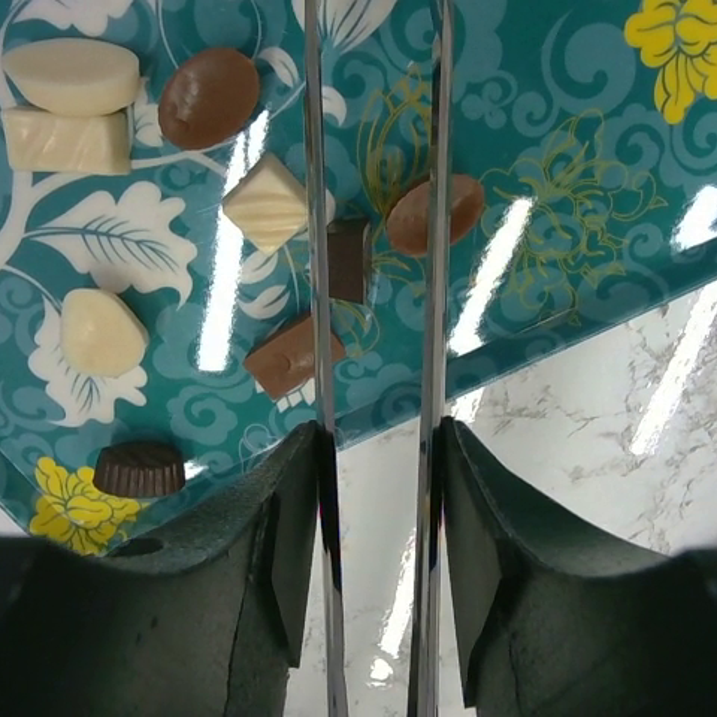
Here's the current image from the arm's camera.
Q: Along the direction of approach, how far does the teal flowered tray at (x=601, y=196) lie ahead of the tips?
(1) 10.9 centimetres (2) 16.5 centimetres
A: (1)
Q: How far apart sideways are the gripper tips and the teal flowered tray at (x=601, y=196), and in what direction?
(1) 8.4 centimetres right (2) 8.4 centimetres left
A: (1)
